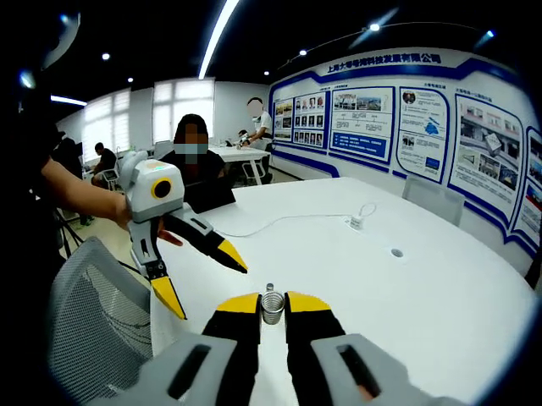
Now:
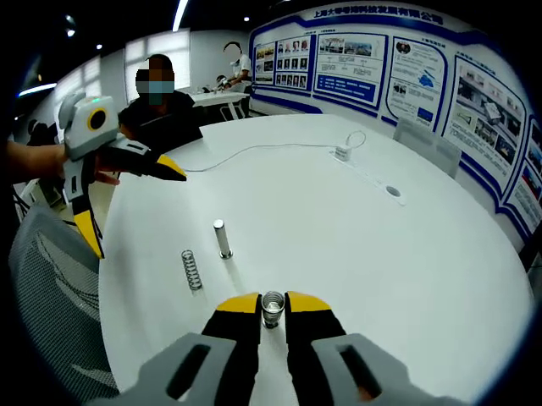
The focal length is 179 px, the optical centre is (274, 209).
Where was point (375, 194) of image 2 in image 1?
[383, 257]
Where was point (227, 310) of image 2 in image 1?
on the gripper
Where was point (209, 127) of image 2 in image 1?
[241, 191]
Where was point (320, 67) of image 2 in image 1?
[335, 124]
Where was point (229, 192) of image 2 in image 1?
[267, 259]
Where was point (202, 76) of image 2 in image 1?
[225, 128]
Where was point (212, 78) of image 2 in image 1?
[235, 131]
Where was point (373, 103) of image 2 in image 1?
[385, 158]
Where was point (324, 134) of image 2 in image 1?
[341, 201]
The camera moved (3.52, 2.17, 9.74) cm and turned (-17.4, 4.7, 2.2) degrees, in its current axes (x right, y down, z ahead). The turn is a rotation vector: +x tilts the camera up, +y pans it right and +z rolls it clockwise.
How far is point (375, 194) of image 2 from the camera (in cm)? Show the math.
Same point in image 1: (383, 257)
Lens distortion: too large to triangulate
Depth by eye: about 34.1 cm
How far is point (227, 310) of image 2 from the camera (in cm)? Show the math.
Same point in image 1: it moves with the camera, so can't triangulate
Depth by eye: about 7.6 cm
